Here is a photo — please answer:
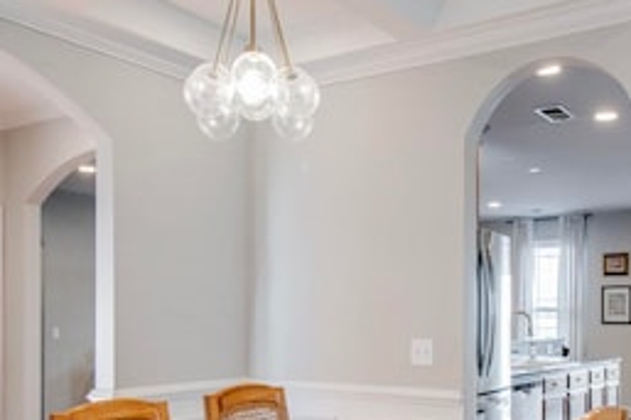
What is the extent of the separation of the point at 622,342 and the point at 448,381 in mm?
6468

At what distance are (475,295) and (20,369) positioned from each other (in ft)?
11.2

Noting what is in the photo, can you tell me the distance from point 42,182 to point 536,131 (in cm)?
351

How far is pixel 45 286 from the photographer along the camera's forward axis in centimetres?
656

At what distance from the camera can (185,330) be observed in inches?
153

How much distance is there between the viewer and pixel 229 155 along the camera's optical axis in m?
4.21

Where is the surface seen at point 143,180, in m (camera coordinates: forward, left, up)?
(3.83, 0.81, 0.12)

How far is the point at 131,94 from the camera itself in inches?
151

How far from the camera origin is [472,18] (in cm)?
339

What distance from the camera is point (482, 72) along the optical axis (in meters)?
3.47

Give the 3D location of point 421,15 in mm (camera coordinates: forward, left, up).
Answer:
(3433, -477, 832)

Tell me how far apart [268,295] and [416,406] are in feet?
3.58

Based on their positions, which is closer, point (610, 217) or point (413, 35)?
point (413, 35)

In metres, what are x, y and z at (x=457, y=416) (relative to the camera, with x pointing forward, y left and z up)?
(3.34, -0.66, -0.95)

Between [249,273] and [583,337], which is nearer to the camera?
[249,273]

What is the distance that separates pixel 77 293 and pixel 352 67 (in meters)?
3.89

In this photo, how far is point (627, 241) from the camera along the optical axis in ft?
30.0

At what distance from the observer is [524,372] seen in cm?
504

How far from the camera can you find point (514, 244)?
1006 centimetres

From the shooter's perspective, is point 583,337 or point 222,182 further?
point 583,337

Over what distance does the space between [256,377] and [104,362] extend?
2.84 feet

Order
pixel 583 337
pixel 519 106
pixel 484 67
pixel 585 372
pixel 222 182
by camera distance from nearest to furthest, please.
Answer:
pixel 484 67 < pixel 222 182 < pixel 519 106 < pixel 585 372 < pixel 583 337

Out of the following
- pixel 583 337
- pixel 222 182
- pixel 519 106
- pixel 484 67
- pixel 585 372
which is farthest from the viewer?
pixel 583 337
